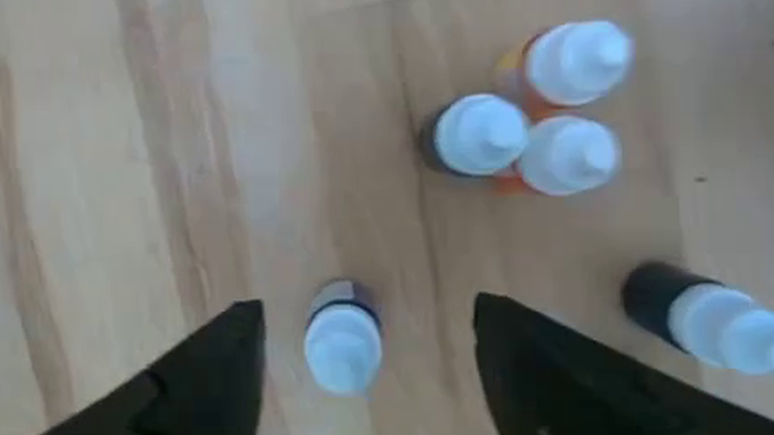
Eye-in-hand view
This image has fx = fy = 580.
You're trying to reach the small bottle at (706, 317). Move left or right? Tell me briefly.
From what I can see, right.

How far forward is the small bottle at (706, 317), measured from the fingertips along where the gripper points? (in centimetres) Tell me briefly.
Still 1.4 cm.

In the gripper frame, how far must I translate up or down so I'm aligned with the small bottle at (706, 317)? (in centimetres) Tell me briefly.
A correction of 1.0 cm down.

